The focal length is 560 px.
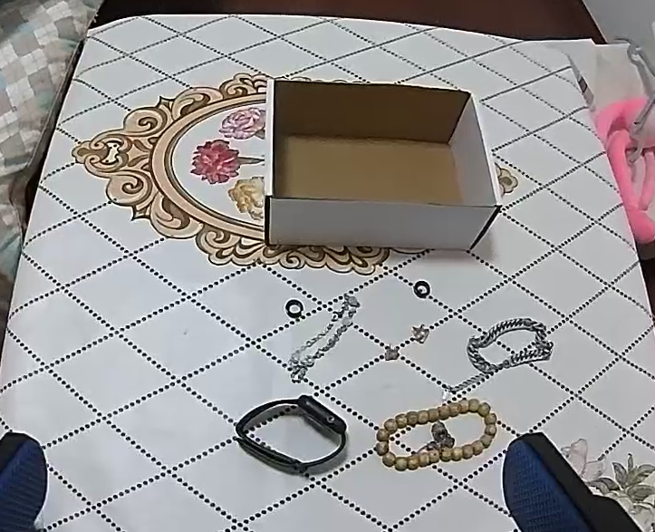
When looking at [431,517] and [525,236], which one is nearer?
[431,517]

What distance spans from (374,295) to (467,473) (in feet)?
0.52

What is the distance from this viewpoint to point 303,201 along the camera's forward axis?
398 mm

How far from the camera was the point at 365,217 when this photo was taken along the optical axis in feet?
1.38

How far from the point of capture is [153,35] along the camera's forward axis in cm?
55.6

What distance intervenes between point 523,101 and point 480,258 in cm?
21.5

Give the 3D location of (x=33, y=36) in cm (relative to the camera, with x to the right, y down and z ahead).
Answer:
(-32.1, -25.9, 51.9)

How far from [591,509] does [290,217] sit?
0.35 metres

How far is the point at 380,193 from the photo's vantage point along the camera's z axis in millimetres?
487

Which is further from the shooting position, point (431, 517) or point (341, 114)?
point (341, 114)

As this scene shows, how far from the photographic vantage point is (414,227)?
0.44 metres

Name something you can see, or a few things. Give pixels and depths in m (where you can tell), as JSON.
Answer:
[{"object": "black smart band", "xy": [292, 434]}, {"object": "open empty cardboard box", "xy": [380, 167], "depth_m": 0.500}, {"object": "wooden bead bracelet", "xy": [437, 430]}, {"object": "thin silver chain", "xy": [323, 339]}, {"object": "silver chain bracelet", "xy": [509, 345]}, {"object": "patterned table", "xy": [177, 520], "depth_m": 0.353}]

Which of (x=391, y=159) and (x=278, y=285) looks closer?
(x=278, y=285)

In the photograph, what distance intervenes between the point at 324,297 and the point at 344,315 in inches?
0.86

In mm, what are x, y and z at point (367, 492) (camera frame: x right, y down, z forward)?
(31, 163, 378)

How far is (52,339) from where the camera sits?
39.9 centimetres

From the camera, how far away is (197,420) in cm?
38.8

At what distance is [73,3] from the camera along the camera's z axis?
56.9cm
